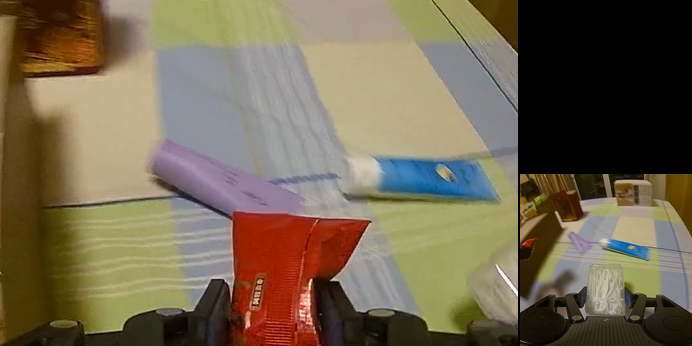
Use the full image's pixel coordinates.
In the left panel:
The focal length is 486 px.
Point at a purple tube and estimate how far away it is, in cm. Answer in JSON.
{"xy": [224, 185], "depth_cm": 32.9}
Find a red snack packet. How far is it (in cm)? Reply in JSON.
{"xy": [282, 299], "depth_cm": 14.2}
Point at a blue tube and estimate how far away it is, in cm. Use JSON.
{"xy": [422, 179], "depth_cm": 36.2}
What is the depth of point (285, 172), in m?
0.370
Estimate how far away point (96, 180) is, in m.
0.335
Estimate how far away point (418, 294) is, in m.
0.316
